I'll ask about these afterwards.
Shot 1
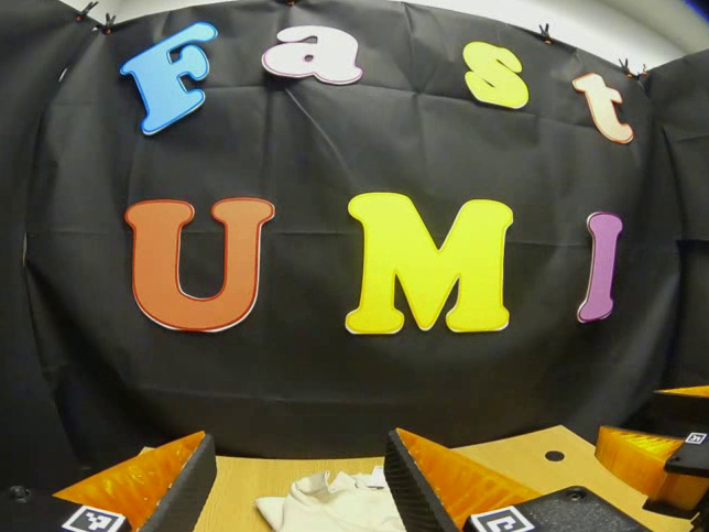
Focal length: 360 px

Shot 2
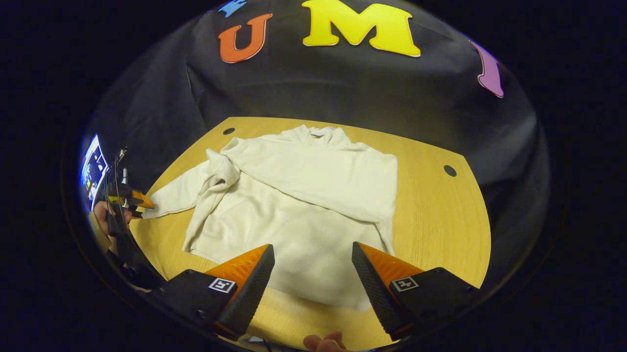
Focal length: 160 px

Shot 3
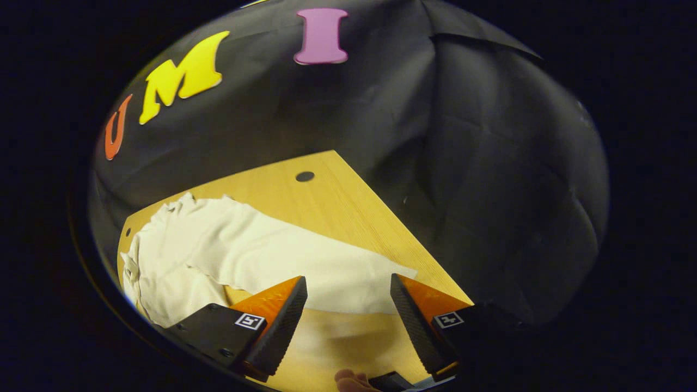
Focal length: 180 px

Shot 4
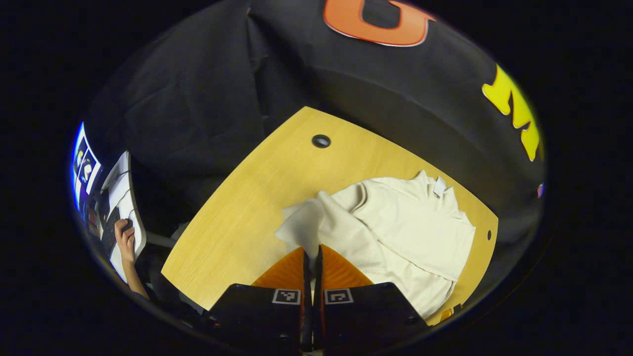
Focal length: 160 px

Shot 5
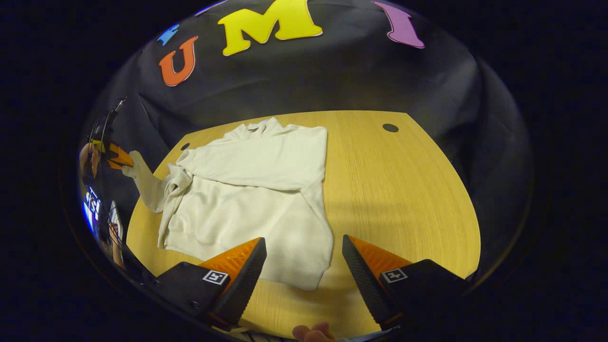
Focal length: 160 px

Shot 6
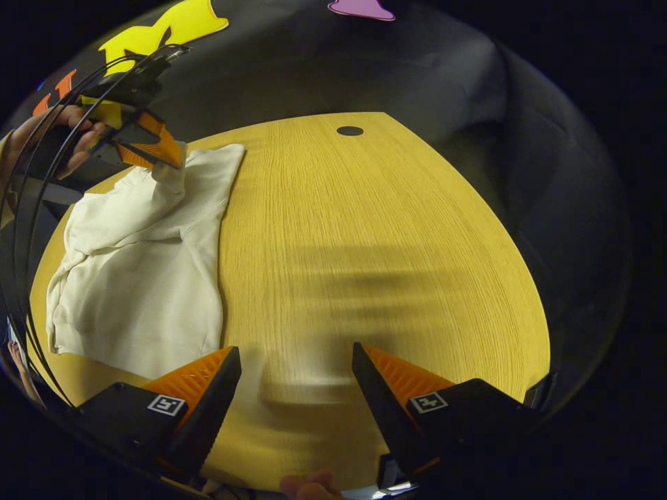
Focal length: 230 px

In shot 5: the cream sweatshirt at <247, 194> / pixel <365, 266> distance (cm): 25.5
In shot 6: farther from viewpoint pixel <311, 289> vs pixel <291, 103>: pixel <291, 103>
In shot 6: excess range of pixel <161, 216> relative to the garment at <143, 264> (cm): 4.3
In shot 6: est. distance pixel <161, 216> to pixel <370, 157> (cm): 34.5
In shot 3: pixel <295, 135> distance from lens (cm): 54.6
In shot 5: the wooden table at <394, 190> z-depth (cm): 27.1
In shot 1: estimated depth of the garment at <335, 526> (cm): 34.5
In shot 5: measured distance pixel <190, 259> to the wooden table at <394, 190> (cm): 45.2
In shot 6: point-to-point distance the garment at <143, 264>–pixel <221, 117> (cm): 47.1
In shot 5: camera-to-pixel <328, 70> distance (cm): 40.8
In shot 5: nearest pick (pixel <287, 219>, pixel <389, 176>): pixel <287, 219>
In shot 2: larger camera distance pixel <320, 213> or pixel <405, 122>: pixel <405, 122>
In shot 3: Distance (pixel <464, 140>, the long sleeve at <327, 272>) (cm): 59.1
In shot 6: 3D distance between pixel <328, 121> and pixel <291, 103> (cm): 11.3
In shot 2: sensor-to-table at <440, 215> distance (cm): 28.2
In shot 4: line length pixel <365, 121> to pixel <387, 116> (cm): 7.2
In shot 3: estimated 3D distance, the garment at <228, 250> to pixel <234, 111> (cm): 46.4
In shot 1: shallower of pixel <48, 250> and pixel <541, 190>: pixel <48, 250>
